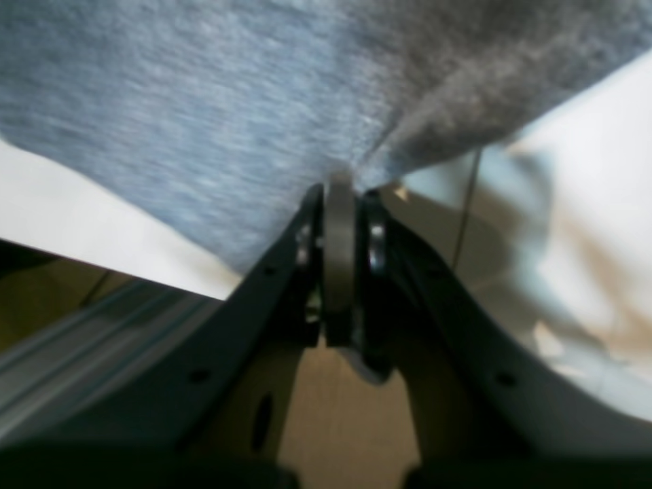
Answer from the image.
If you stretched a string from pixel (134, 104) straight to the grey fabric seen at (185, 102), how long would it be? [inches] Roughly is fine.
roughly 1 inch
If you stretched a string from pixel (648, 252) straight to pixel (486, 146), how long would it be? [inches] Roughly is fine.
roughly 2 inches
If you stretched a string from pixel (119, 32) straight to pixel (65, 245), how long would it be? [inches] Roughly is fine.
roughly 4 inches
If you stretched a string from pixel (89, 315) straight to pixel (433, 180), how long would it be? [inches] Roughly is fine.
roughly 10 inches
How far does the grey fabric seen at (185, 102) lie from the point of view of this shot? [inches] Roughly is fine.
roughly 5 inches
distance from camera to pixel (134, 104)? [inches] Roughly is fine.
roughly 6 inches
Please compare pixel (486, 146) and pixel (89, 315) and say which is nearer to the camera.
pixel (486, 146)
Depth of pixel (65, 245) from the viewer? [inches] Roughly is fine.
roughly 8 inches
